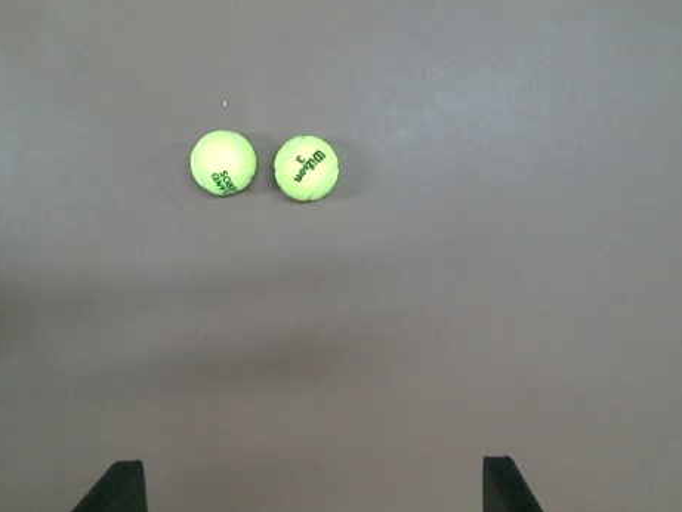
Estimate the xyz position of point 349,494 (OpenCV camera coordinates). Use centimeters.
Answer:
(1.1, 29.3, 69.8)

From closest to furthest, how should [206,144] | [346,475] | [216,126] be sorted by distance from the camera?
[206,144], [216,126], [346,475]

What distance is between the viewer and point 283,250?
659 mm

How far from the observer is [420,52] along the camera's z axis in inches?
24.38

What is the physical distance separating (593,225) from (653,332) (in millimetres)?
144

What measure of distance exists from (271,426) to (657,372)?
1.509 ft

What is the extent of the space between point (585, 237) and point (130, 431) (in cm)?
58.5

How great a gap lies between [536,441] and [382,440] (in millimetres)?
184

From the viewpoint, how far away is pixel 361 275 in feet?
2.160

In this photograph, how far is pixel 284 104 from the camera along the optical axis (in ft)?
2.084

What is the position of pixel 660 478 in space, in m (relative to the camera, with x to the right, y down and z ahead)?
(0.385, 0.268, 0.674)

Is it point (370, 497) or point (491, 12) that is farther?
point (370, 497)

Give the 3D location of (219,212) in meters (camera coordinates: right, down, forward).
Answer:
(-0.138, -0.050, 0.657)

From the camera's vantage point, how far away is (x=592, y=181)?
62.8 cm

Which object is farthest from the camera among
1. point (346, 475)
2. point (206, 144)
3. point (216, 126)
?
point (346, 475)

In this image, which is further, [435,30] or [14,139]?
[14,139]

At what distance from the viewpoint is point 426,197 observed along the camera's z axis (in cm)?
64.1

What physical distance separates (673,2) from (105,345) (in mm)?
744

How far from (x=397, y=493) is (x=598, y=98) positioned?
51.4 centimetres

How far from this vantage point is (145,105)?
2.112ft

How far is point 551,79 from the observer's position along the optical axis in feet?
2.019

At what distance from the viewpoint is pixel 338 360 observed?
2.213 feet

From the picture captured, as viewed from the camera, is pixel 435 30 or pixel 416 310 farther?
pixel 416 310
